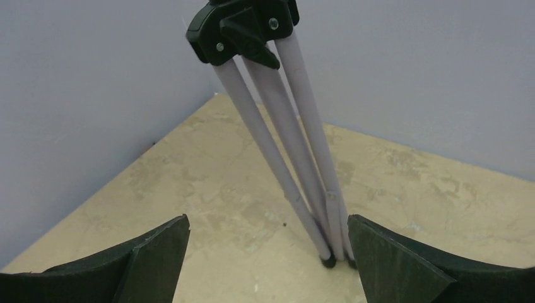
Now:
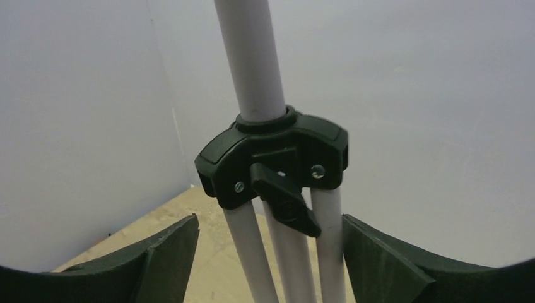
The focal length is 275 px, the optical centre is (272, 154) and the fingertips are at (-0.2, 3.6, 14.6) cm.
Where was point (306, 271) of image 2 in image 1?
[291, 114]
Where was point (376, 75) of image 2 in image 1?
out of view
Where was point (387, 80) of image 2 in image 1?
out of view
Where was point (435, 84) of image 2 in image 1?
out of view
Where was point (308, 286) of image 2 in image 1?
[296, 130]
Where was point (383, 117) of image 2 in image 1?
out of view
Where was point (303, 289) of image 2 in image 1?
[296, 139]
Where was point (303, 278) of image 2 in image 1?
[291, 125]
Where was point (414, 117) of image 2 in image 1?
out of view
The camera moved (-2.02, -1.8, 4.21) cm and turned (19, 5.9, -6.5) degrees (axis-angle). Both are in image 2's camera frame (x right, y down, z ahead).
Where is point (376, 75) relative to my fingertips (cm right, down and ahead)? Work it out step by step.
In image 1: out of view, so can't triangulate
Depth by eye ≈ 33.5 cm
Right of the camera ≈ 12.9 cm
Down from the camera ≈ -9.7 cm
Offset = (right, down, depth) - fingertips = (12.9, -9.7, 33.5) - (-0.2, 3.6, 14.6) = (13.1, -13.3, 18.9) cm
Would closing now pinch that exact spot? no
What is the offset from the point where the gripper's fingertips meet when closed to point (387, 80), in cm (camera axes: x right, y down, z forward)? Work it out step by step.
In image 1: out of view, so can't triangulate
Depth by eye ≈ 33.0 cm
Right of the camera ≈ 14.0 cm
Down from the camera ≈ -9.0 cm
Offset = (right, down, depth) - fingertips = (14.0, -9.0, 33.0) - (-0.2, 3.6, 14.6) = (14.2, -12.6, 18.4) cm
Would closing now pinch that exact spot? no
